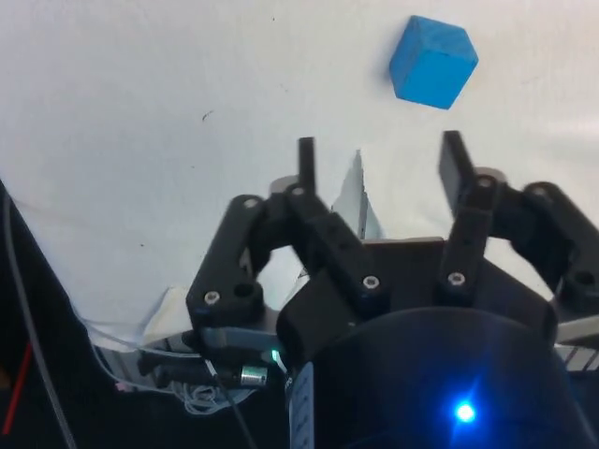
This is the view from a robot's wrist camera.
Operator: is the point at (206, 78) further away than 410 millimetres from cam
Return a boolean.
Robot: true
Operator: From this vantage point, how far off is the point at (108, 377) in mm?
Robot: 995
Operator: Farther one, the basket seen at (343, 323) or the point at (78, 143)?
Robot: not in view
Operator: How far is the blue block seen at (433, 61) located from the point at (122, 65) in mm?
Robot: 263
